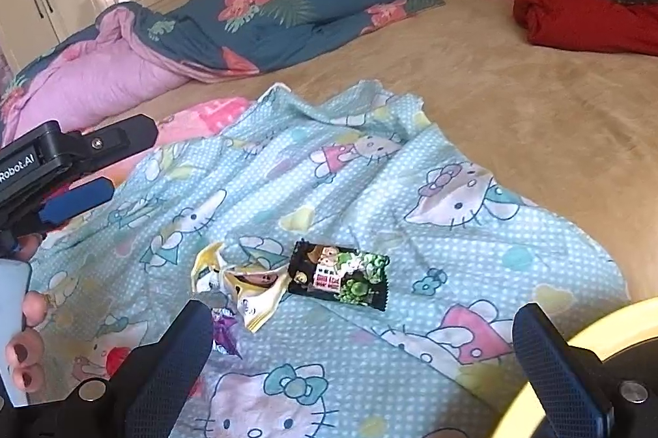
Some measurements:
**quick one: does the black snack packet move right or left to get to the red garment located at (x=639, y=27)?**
right

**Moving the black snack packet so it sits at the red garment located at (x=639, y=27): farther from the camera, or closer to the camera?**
farther

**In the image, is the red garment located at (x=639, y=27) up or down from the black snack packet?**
up

